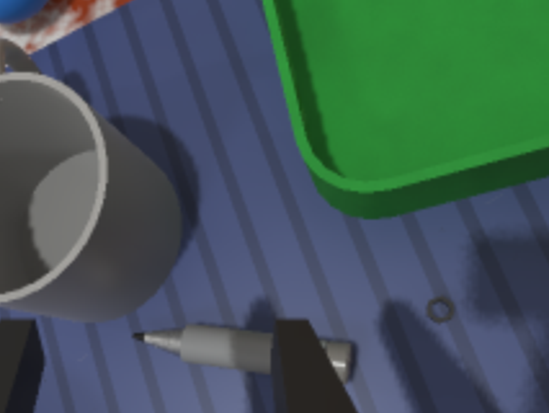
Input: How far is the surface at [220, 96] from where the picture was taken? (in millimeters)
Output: 301 mm
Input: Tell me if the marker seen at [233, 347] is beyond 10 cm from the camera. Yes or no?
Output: Yes
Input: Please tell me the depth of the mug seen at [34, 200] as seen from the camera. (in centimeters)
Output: 30.2 cm
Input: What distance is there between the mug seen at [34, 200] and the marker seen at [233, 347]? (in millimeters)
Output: 130 mm
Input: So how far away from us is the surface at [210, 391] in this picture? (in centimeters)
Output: 26.5 cm
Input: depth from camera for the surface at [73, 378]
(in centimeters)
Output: 27.8 cm
